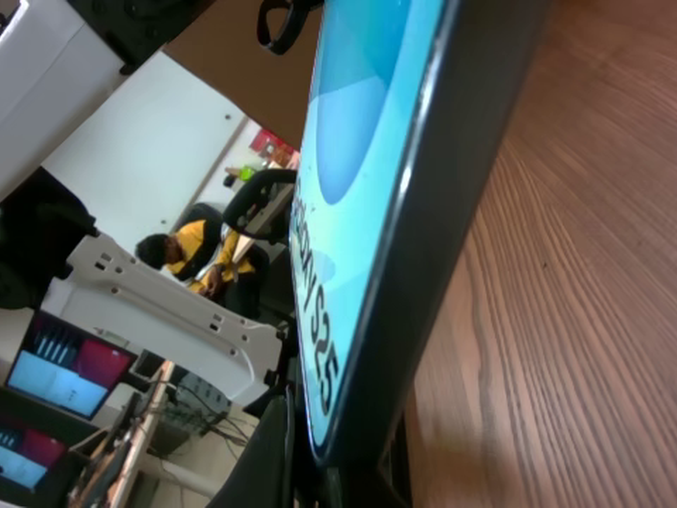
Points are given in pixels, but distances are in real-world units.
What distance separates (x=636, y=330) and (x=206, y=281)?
245.6cm

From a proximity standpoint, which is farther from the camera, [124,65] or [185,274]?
[185,274]

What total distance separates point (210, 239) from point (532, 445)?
2295 millimetres

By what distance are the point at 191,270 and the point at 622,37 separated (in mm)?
2405

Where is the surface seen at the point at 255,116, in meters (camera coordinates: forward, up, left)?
(0.802, 0.244, 0.147)

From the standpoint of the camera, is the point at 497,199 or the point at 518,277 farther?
the point at 497,199

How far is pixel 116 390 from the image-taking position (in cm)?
173.8

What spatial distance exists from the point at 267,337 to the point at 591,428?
266 mm

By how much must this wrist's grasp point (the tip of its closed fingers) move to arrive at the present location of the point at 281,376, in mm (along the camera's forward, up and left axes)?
(320, -76, 47)

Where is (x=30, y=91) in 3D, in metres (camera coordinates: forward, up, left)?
(0.243, 0.091, 0.172)

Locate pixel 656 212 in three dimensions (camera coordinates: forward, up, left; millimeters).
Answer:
(370, 33, -248)

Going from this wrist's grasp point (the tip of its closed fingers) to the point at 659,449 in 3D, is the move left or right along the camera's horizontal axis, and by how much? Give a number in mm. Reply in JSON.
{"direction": "right", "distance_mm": 199}

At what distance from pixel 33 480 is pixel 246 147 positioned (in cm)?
170.5

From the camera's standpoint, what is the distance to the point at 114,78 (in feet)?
0.803

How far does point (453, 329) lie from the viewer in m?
0.499

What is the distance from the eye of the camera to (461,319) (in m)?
0.494

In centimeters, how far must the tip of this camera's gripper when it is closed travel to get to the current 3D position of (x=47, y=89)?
25.0

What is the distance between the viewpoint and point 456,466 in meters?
0.400

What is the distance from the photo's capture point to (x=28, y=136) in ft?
0.867

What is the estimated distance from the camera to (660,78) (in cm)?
44.1

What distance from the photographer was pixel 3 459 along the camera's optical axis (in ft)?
5.408

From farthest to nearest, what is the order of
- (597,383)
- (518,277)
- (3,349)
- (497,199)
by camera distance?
(3,349), (497,199), (518,277), (597,383)

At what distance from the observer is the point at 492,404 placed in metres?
0.403

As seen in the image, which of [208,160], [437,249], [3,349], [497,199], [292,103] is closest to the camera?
[437,249]

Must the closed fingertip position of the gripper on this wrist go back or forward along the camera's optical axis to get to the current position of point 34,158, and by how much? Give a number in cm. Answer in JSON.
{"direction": "forward", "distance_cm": 18.5}

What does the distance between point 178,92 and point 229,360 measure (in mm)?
2147

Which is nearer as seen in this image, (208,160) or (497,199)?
(497,199)
